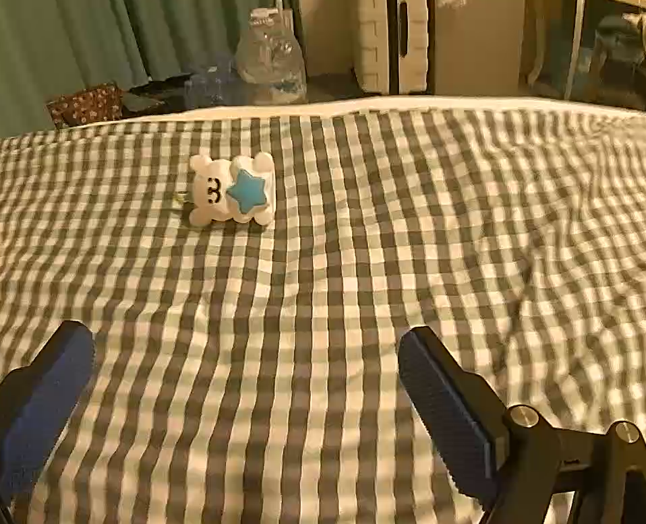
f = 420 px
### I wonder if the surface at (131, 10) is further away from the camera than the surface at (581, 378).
yes

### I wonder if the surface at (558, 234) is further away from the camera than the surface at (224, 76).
no

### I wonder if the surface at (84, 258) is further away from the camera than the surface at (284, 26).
no

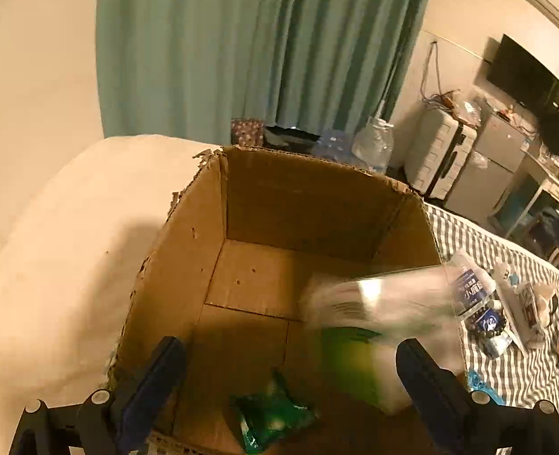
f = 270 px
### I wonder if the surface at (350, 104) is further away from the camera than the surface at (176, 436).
yes

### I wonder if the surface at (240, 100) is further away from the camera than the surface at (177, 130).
yes

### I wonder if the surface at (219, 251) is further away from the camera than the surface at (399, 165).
no

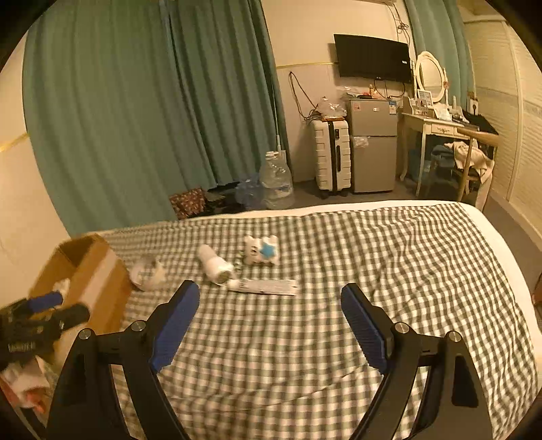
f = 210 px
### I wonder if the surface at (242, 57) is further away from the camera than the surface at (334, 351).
yes

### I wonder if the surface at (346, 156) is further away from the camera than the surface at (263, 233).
yes

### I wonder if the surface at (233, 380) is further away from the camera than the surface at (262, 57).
no

